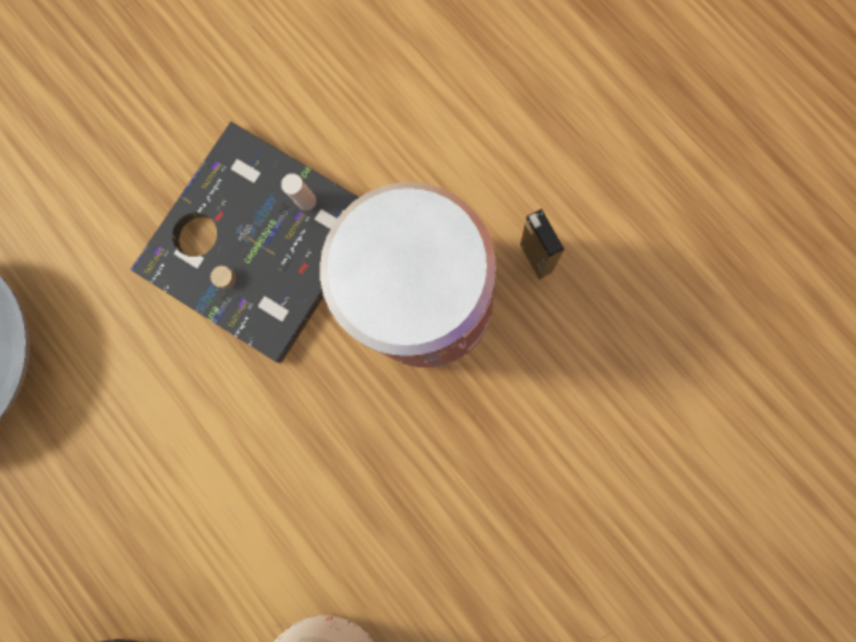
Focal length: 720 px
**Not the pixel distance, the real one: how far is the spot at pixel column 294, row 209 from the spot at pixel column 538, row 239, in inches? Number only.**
6

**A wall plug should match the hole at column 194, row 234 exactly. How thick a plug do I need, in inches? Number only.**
1

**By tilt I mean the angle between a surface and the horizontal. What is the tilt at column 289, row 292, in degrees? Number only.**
0

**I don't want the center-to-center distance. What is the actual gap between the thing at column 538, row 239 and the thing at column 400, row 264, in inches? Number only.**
1

